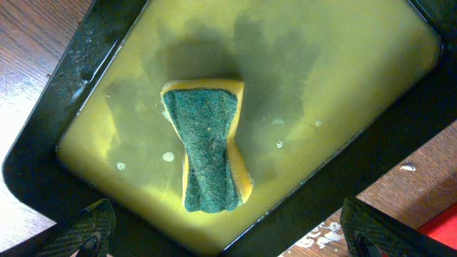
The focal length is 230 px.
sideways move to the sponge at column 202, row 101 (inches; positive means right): -0.6
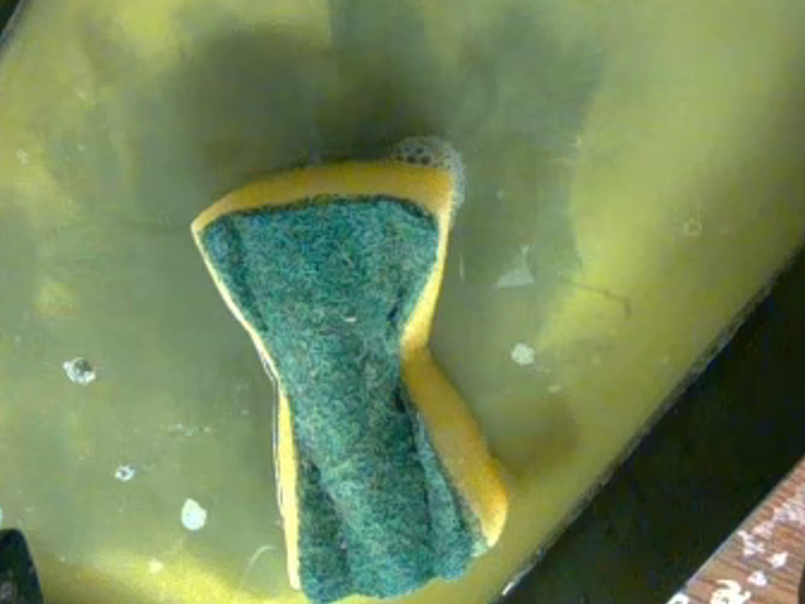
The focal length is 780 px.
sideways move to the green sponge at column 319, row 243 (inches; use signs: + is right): -0.7
